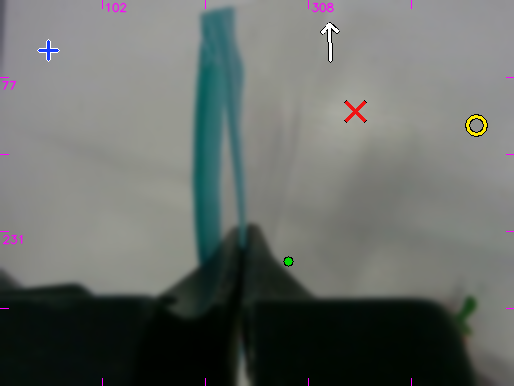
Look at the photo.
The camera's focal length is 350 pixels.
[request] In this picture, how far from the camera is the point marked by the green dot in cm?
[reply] About 29.6 cm
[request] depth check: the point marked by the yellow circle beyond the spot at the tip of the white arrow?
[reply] No
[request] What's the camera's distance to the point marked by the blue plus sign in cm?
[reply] About 46.3 cm
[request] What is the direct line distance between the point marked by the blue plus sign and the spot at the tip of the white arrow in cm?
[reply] About 39.3 cm
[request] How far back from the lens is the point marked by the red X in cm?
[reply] About 25.8 cm
